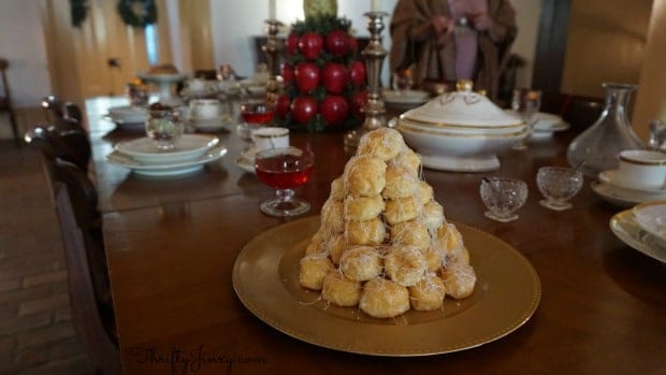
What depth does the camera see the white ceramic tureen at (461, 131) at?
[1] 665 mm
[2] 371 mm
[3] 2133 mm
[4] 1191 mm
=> [4]
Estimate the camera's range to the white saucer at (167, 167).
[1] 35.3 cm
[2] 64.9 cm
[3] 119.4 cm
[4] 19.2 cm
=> [3]
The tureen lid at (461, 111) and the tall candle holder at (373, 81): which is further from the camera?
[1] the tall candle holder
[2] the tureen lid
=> [1]
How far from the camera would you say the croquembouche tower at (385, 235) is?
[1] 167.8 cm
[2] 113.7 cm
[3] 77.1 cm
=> [3]
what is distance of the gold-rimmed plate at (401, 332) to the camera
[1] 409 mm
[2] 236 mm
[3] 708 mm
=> [3]
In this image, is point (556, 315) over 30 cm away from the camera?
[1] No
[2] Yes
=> [2]
